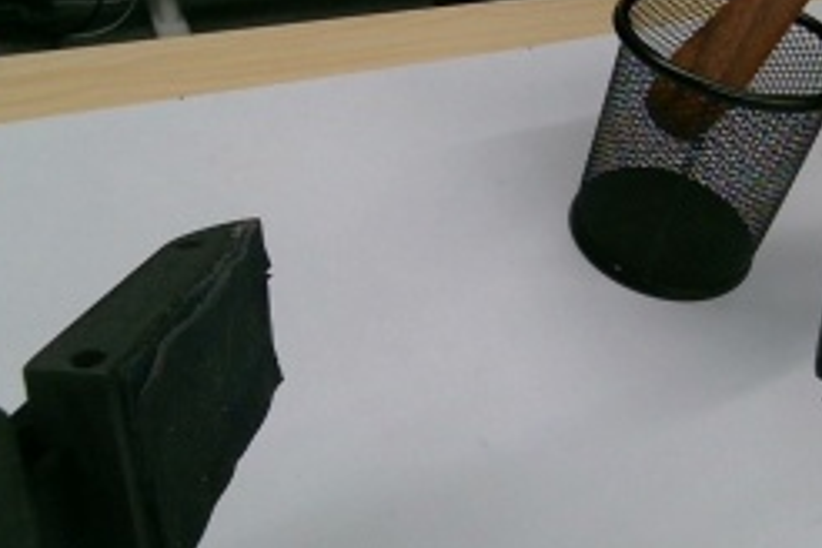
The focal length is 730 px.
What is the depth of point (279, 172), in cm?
32.5
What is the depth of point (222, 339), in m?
0.08
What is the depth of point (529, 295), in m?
0.29
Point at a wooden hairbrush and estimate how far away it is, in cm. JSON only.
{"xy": [780, 1], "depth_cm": 26.0}
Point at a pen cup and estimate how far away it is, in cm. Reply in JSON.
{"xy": [679, 195], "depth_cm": 26.7}
